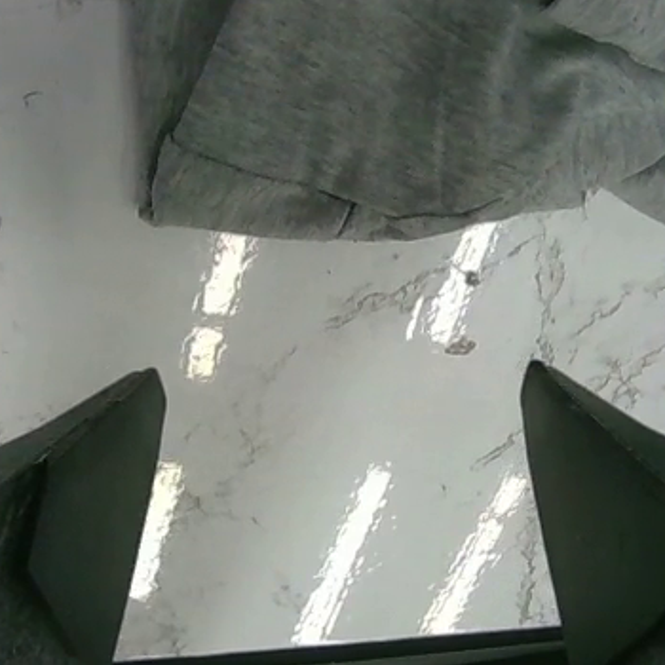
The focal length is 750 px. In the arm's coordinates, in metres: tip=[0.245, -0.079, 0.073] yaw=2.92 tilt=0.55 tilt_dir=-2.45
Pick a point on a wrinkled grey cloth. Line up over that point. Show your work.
Wrinkled grey cloth: at (356, 69)
Where the gripper would land: (256, 264)
Offset right in the picture ~ 0.025 m
Offset up in the picture ~ 0.052 m
Picture right, in the arm's axes = (cos(yaw), sin(yaw)) = (cos(2.92), sin(2.92)) = (-0.976, 0.220)
Picture up, in the arm's axes = (-sin(yaw), cos(yaw)) = (-0.220, -0.976)
Move = offset right * picture right + offset up * picture up = 0.025 * (-0.976, 0.220) + 0.052 * (-0.220, -0.976) = (-0.036, -0.045) m
New position = tip + move = (0.245, -0.079) + (-0.036, -0.045) = (0.209, -0.124) m
Distance to move = sqrt((-0.036)**2 + (-0.045)**2) = 0.058 m
Already lined up (within 0.02 m)? 0.058 >= 0.02, so no
